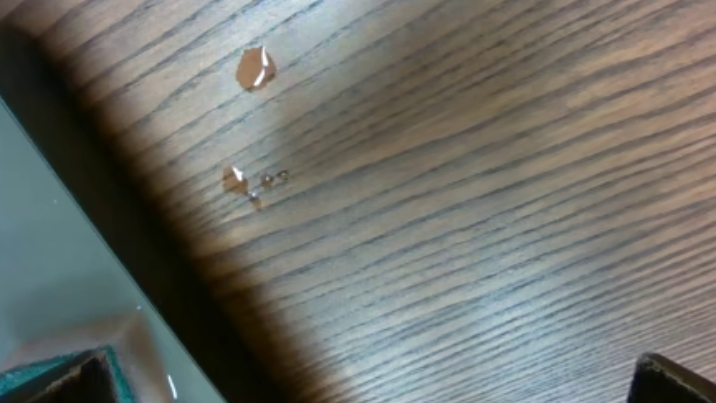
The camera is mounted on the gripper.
(1) The spot at pixel (518, 377) and the spot at pixel (190, 342): which of them is farther from the lens?
Solution: The spot at pixel (518, 377)
(2) How far back from the lens is the spot at pixel (553, 314), in cm?
Solution: Roughly 21.2 cm
(3) distance from camera to the spot at pixel (612, 265), in cm?
Solution: Roughly 20.3 cm
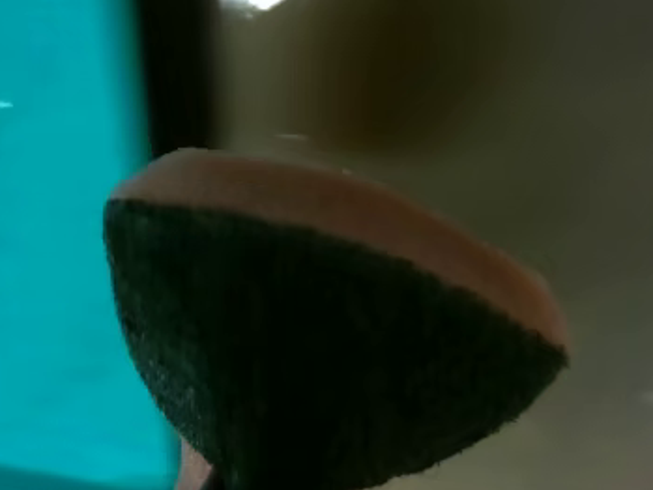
(4) The spot at pixel (58, 135) and the spot at pixel (118, 444): which of them is farther from the lens?
Solution: The spot at pixel (118, 444)
(5) How far back from the lens is the spot at pixel (635, 159), in cm?
Solution: Roughly 15.1 cm
(6) distance from camera to the spot at pixel (223, 28), in cm?
Solution: Roughly 14.5 cm
